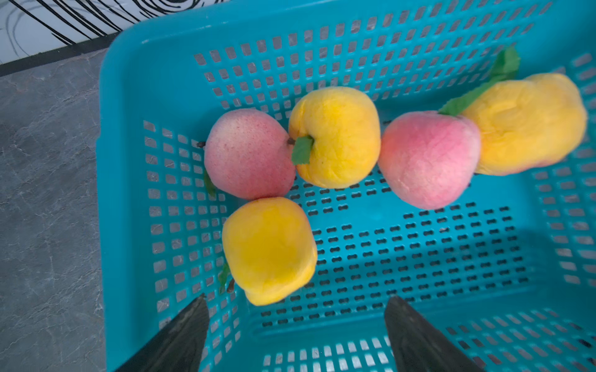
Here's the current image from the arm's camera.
<question>Hey, could you tell me where the pink peach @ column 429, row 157 sits relative to the gripper camera? Give me x, y, z in centimeters, with the axes defined as x right, y down, z forward.</question>
<answer>(9.1, -2.0, 14.2)</answer>
